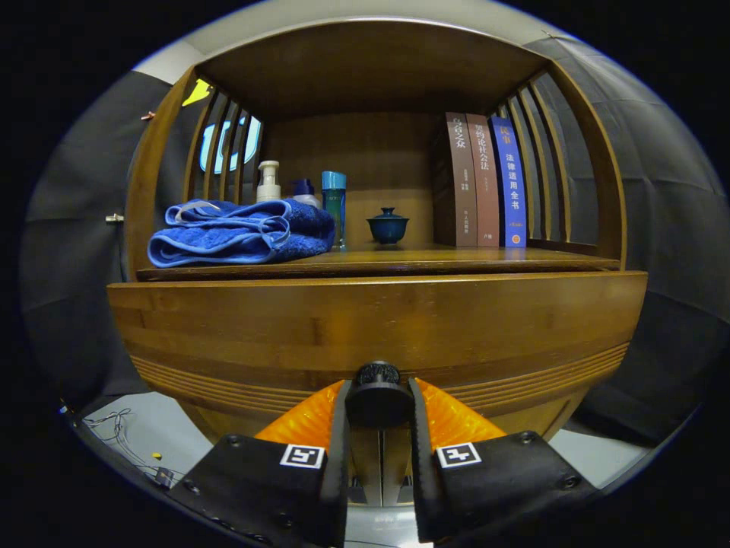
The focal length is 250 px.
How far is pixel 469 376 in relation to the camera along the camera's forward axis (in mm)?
143

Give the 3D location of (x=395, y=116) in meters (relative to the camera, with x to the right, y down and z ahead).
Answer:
(0.063, -0.426, 0.469)

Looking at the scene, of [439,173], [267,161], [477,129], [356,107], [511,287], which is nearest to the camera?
[511,287]

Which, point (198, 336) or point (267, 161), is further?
point (267, 161)

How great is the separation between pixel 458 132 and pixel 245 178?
42.2 cm

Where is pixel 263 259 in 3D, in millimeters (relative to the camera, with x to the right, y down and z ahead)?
(-80, -14, 185)

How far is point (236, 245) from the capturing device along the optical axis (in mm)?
189

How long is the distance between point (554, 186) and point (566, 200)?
5.7cm

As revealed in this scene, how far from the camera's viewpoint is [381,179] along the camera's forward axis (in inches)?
19.47

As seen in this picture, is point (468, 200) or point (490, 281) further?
point (468, 200)

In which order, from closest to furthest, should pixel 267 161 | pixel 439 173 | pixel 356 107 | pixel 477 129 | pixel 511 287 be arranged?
pixel 511 287 < pixel 477 129 < pixel 267 161 < pixel 439 173 < pixel 356 107

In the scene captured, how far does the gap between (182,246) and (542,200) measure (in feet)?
1.557

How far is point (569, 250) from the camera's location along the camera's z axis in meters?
0.255

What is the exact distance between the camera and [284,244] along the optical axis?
7.61 inches

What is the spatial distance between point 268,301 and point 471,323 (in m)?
0.123

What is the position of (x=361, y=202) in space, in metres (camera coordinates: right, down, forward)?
(-0.009, -0.173, 0.504)

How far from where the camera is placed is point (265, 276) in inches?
6.63

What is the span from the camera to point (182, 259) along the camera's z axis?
19.2 centimetres

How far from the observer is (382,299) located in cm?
13.9

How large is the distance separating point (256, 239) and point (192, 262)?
7.4cm

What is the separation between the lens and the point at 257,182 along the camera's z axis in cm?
48.0

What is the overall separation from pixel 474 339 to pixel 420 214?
41.6 centimetres
